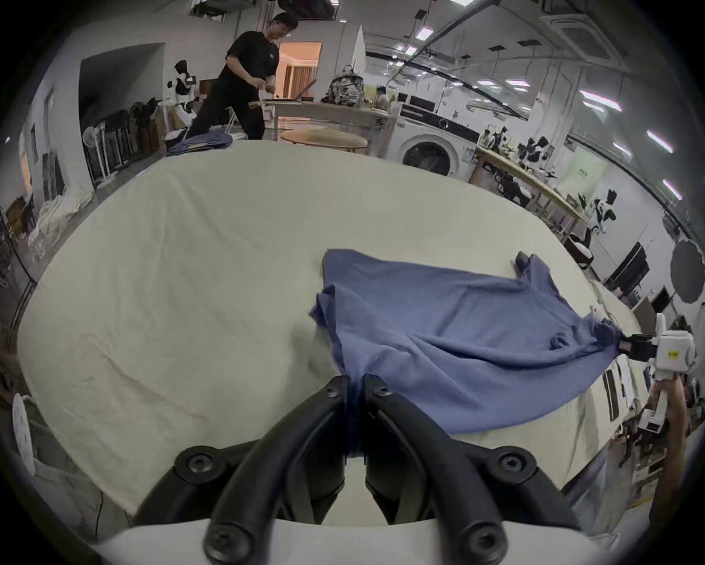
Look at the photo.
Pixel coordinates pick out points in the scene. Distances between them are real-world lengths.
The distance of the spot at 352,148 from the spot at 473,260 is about 1.369 meters.
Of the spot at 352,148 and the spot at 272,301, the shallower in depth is the spot at 272,301.
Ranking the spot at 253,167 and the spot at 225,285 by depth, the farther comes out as the spot at 253,167.
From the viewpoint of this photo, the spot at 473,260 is 0.442 meters away.
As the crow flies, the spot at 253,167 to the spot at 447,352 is 0.668 meters.
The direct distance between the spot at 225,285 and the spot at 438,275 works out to 0.339 meters.
